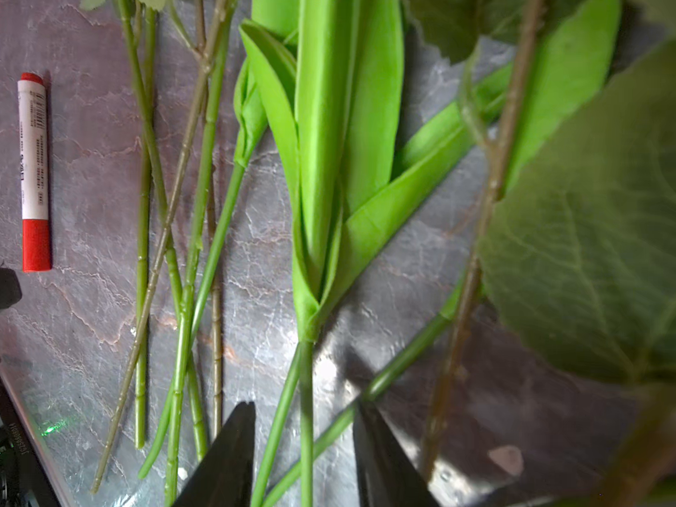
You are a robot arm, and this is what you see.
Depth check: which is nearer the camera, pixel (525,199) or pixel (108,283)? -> pixel (525,199)
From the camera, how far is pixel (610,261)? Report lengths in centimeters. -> 7.0
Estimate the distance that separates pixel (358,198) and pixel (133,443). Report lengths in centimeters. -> 20.0
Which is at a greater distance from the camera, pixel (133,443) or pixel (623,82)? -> pixel (133,443)
